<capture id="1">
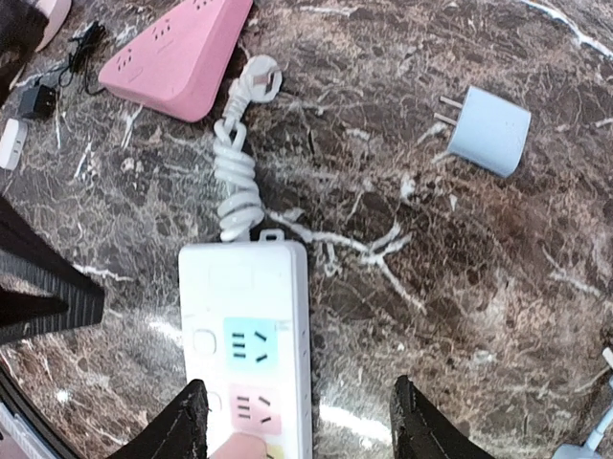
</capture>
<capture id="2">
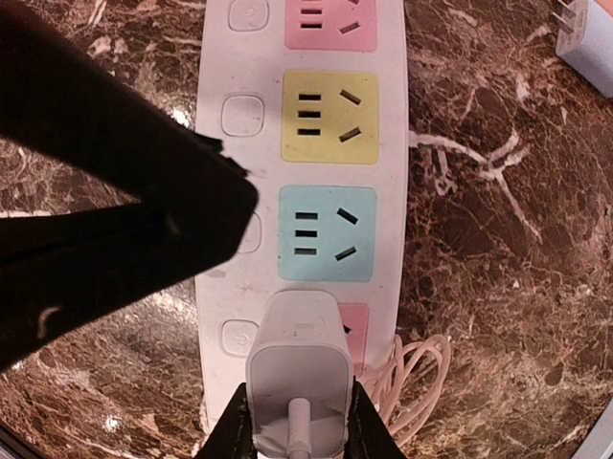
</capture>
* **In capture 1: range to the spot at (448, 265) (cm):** 18.6
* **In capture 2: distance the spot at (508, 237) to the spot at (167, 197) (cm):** 15.6
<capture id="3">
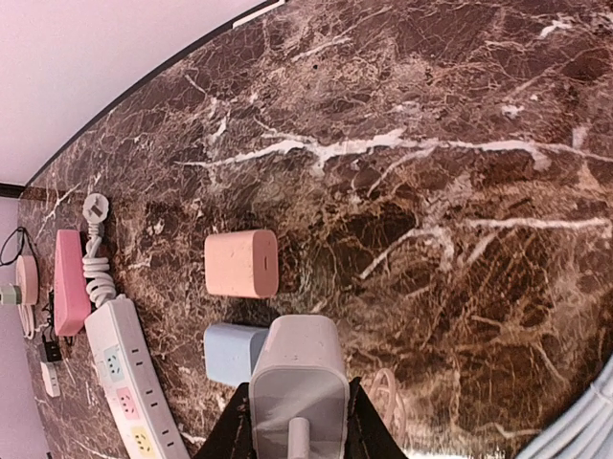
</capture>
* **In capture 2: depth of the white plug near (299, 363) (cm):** 7.6
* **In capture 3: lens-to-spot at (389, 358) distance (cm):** 17.6
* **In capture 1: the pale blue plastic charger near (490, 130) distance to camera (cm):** 15.8
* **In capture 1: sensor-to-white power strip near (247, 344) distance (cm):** 18.3
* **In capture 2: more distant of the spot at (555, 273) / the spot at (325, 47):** spot at (555, 273)
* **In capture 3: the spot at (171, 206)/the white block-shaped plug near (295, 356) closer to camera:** white block-shaped plug near (295, 356)
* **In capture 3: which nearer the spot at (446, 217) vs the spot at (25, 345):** spot at (446, 217)
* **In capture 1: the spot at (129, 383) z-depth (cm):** 24.0
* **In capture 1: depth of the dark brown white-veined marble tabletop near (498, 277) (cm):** 17.7
